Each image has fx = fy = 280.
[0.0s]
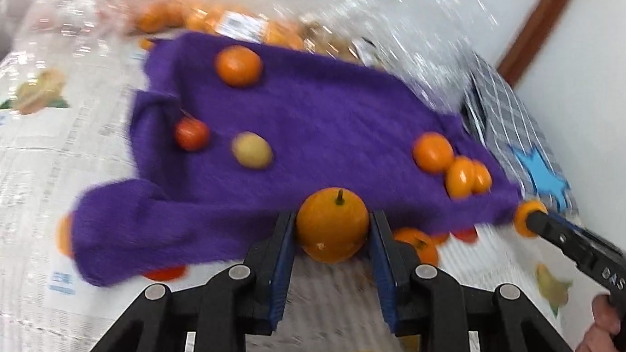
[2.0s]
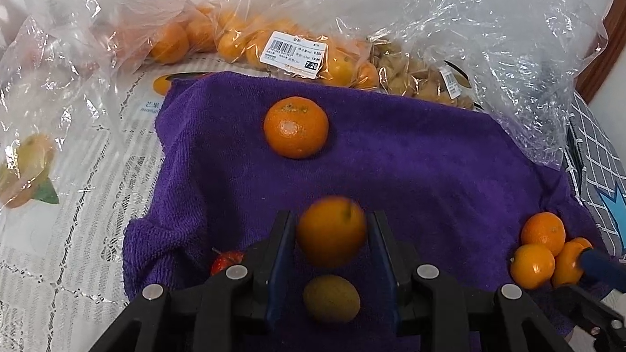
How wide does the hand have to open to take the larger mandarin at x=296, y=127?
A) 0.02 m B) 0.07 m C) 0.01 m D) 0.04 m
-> D) 0.04 m
